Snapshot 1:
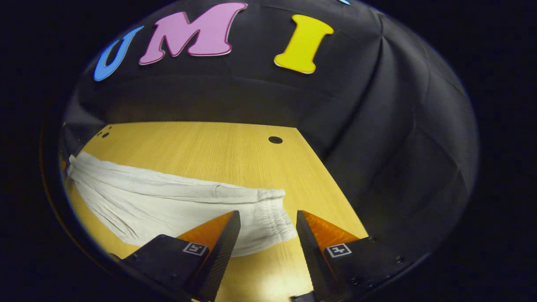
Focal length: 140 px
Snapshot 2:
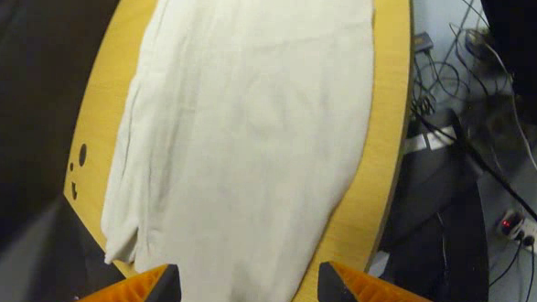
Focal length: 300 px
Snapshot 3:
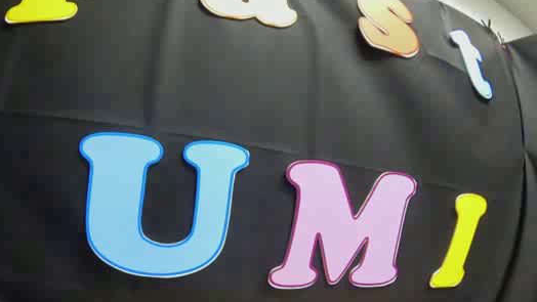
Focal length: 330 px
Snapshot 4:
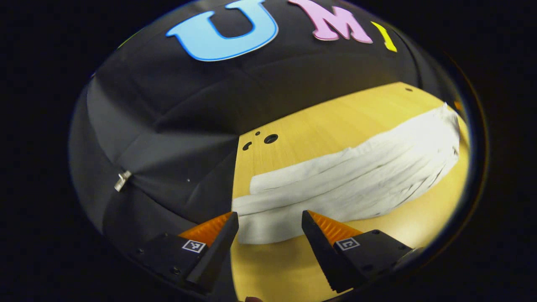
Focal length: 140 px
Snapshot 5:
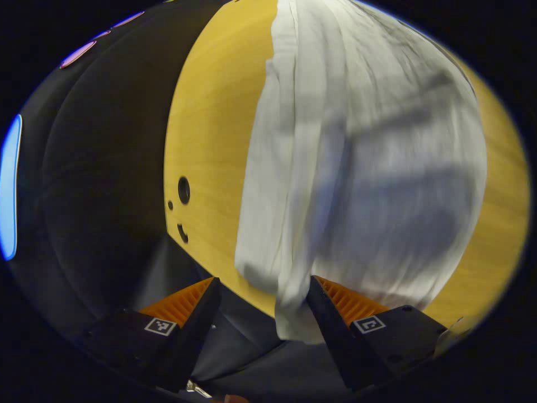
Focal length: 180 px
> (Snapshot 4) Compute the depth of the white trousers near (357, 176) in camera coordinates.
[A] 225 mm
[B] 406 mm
A
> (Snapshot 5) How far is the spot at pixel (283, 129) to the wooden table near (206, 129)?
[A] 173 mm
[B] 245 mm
A
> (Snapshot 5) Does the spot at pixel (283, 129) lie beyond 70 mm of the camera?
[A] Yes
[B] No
A
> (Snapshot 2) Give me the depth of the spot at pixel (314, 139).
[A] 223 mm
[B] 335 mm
A
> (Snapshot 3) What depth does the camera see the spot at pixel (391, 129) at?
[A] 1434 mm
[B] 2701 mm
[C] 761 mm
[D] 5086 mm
C
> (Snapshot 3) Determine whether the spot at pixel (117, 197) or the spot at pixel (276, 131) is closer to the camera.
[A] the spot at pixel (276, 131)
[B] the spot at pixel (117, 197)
B
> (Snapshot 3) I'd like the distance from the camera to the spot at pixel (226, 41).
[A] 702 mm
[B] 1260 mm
A
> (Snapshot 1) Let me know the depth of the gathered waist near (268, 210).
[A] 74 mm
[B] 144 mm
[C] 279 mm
C
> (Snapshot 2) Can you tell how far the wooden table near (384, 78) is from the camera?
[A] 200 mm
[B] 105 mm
A
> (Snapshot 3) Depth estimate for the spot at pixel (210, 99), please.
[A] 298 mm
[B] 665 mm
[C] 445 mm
B
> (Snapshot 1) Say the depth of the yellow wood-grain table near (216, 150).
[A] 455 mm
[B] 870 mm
A
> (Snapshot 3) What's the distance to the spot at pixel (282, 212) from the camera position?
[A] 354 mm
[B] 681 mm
B
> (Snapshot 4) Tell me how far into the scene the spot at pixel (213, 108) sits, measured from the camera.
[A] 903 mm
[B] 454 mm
B
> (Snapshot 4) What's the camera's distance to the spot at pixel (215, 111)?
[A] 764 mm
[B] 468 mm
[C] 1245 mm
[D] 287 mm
B
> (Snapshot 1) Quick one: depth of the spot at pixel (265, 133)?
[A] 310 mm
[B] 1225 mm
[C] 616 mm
C
